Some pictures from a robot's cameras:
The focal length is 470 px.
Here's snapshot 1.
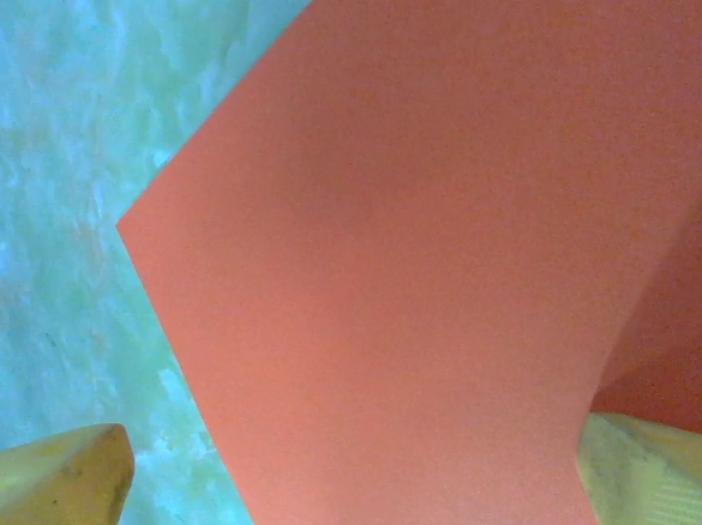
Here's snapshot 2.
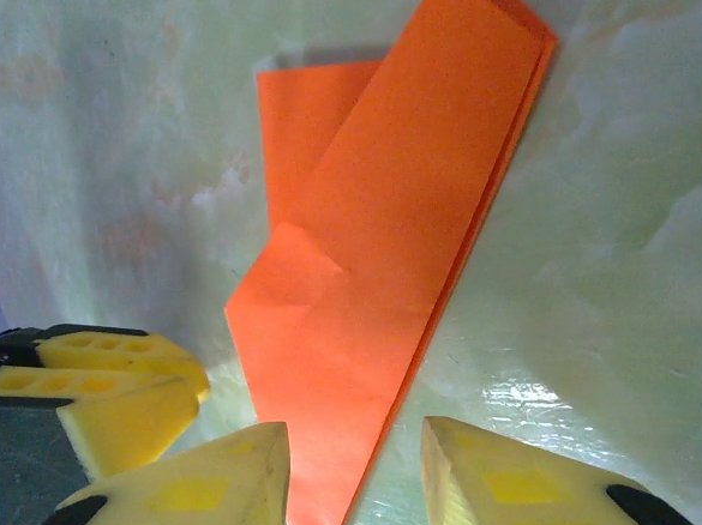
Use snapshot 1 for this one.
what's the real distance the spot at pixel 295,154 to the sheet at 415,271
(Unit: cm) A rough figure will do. 4 centimeters.
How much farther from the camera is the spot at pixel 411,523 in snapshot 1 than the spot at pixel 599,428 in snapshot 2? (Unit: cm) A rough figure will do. 3 centimeters.
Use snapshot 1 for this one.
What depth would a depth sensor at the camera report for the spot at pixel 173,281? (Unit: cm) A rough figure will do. 17 centimeters.
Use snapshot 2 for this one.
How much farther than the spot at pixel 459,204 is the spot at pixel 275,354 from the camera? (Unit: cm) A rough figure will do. 4 centimeters.
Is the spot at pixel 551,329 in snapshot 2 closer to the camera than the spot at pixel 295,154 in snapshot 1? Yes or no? Yes.
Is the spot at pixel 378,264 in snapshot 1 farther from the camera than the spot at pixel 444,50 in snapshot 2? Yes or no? Yes.
